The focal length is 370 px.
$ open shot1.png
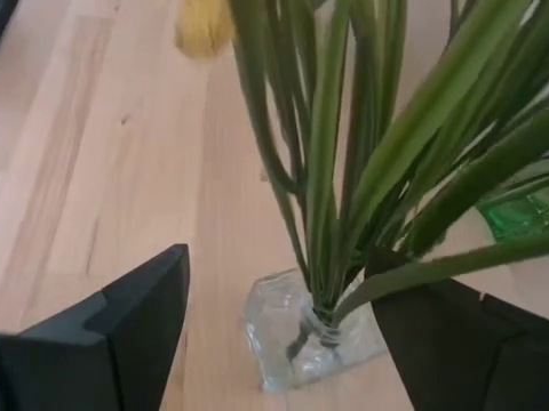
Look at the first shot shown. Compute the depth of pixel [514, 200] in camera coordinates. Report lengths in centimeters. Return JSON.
{"value_cm": 29.7}
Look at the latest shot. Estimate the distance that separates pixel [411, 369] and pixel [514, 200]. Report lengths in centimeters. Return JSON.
{"value_cm": 26.2}
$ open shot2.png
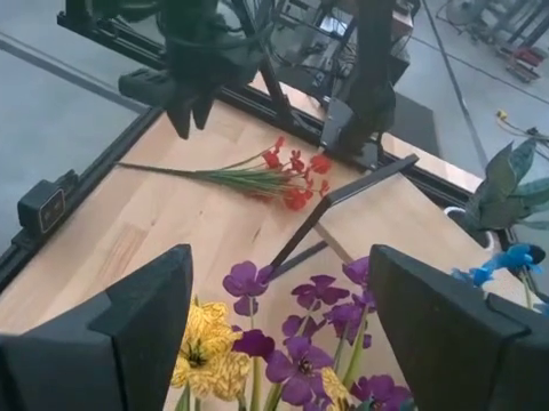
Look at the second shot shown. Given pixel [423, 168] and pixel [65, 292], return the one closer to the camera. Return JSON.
{"value": "pixel [65, 292]"}
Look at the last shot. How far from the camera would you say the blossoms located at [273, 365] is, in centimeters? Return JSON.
{"value_cm": 20.1}
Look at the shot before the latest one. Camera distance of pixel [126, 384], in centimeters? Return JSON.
{"value_cm": 6.5}
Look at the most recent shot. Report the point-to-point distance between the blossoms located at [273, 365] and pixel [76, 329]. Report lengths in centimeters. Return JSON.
{"value_cm": 15.9}
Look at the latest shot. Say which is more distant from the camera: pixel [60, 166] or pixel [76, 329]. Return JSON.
{"value": "pixel [60, 166]"}
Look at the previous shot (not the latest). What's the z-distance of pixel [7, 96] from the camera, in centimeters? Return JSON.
{"value_cm": 28.1}
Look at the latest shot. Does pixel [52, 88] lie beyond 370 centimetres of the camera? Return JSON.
{"value": false}
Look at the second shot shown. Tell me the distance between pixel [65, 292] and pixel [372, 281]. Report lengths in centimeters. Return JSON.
{"value_cm": 38.5}
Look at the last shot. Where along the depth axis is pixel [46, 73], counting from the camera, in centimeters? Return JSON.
{"value_cm": 173.5}
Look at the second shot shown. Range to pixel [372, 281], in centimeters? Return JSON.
{"value_cm": 10.6}
